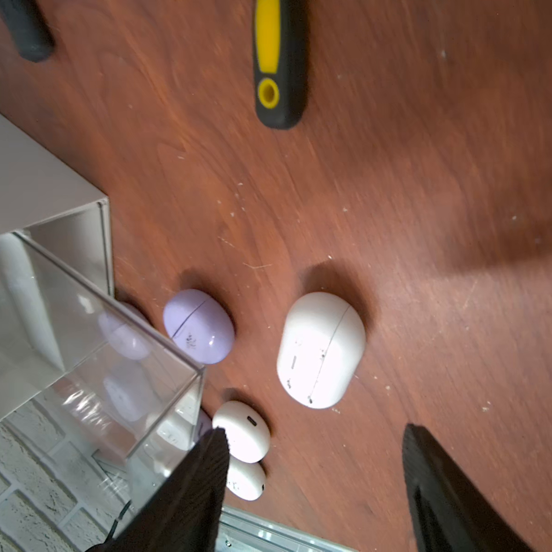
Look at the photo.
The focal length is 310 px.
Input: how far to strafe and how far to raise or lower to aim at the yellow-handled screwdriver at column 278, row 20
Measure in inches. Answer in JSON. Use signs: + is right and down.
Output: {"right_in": -0.5, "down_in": -4.3}
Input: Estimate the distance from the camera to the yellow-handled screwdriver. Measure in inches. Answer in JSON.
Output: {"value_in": 3.6}
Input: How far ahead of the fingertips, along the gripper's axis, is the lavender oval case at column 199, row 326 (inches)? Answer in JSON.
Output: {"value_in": 3.4}
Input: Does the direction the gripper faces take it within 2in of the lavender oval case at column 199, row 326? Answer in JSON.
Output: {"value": false}
